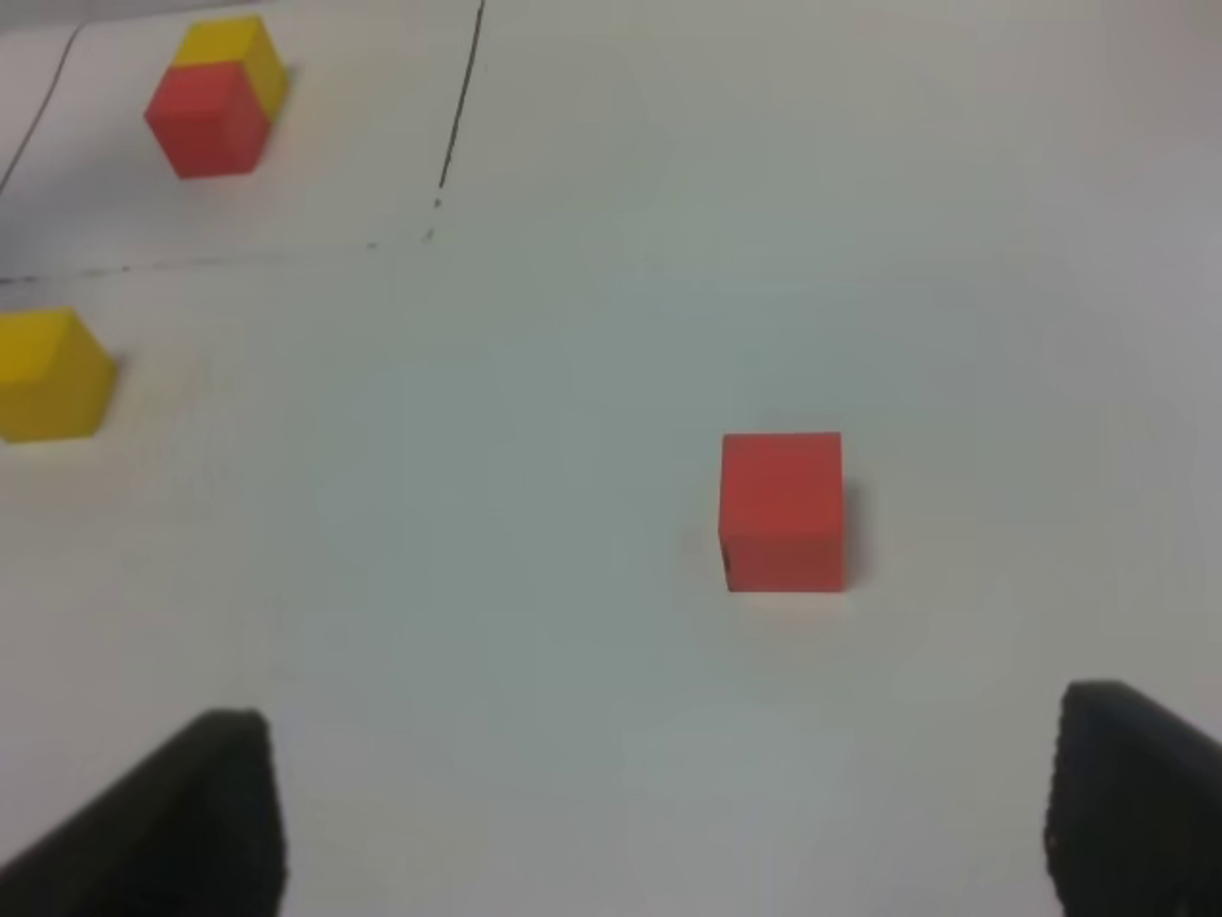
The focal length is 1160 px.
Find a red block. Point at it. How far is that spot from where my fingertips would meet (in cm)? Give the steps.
Where the fingertips would meet: at (639, 749), depth ≈ 12.0 cm
Red block: at (783, 509), depth ≈ 37.6 cm
Forward = object depth - fingertip depth = 37.6 - 12.0 = 25.6 cm
Right of the fingertips ≈ 5.2 cm
Down from the fingertips ≈ -1.4 cm
Total distance = √(forward² + right² + down²) = √(25.6² + 5.2² + (-1.4)²) = 26.2 cm
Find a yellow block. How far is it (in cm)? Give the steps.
Location: (48, 373)
Edges: (59, 308), (59, 440)
Size in the image = 440 - 308 = 132 px
Actual size ≈ 5.5 cm
Distance from the camera = focal length · actual size / size in the image = 1160 · 5.5 / 132 = 48.3 cm
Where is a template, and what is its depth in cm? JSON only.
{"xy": [216, 98], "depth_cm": 57.0}
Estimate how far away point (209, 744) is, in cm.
10.6
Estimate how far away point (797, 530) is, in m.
0.37
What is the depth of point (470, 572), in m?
0.42
